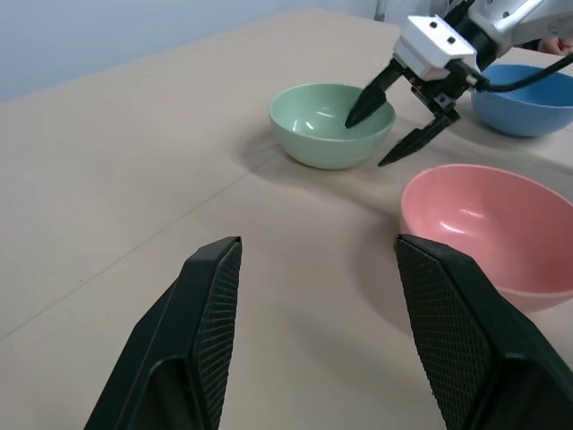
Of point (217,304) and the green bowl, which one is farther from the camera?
green bowl

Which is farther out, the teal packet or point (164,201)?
not visible

